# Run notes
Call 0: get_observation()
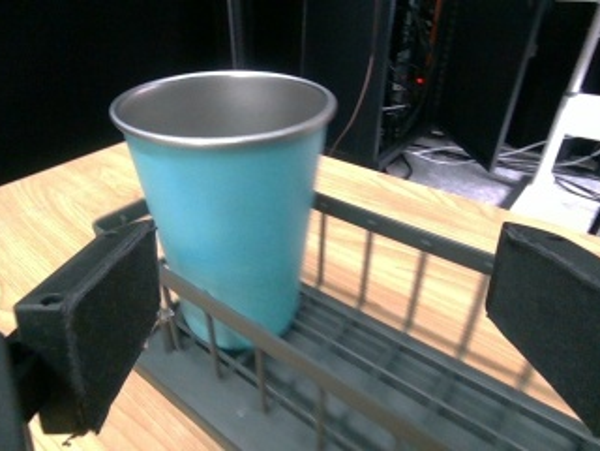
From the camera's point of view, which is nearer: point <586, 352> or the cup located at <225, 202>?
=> Point <586, 352>
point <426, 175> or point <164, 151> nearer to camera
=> Point <164, 151>
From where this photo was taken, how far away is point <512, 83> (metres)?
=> 1.396 meters
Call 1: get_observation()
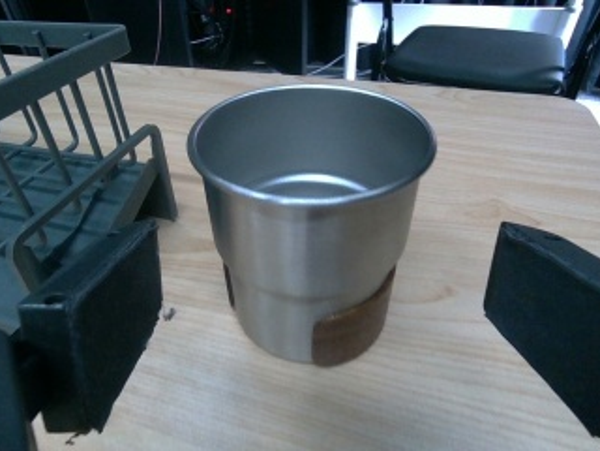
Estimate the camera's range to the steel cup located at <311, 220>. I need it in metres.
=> 0.107 meters
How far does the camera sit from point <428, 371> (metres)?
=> 0.158 meters
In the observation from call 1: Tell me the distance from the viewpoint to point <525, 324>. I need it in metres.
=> 0.084 meters
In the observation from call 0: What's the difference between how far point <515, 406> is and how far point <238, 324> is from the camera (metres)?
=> 0.040 meters
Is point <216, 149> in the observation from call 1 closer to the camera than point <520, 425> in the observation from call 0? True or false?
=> True
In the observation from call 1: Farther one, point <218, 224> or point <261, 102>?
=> Point <261, 102>
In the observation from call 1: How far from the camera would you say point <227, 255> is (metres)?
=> 0.134 meters
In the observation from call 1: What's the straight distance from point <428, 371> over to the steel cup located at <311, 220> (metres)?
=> 0.089 meters
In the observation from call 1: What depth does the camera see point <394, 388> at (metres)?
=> 0.153 meters
